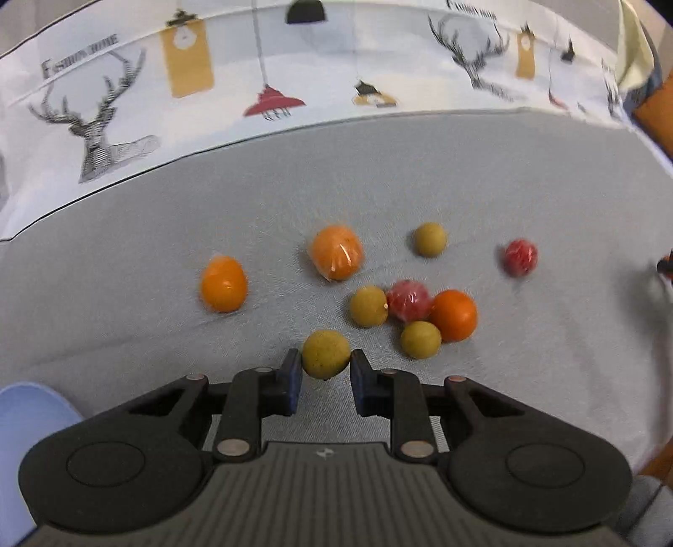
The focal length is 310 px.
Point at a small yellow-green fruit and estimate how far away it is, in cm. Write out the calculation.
Location: (326, 352)
Endpoints: (326, 330), (326, 379)
Apparent size = 379 - 330 = 49 px
True size: about 2.4 cm
Depth = focal length * true size / apparent size = 310 * 2.4 / 49 = 15.2 cm
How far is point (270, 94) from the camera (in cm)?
36.1
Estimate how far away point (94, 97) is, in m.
0.284
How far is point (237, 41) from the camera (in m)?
0.316
